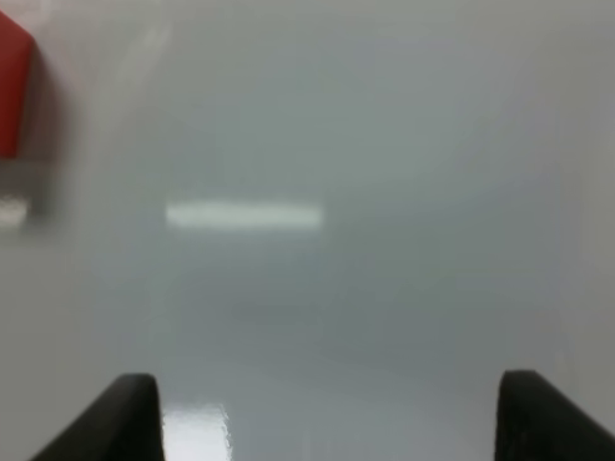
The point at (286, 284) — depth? approximately 28.7 in
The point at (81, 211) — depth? approximately 27.9 in
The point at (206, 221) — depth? approximately 28.4 in
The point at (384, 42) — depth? approximately 29.2 in
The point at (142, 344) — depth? approximately 28.1 in
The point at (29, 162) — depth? approximately 27.7 in
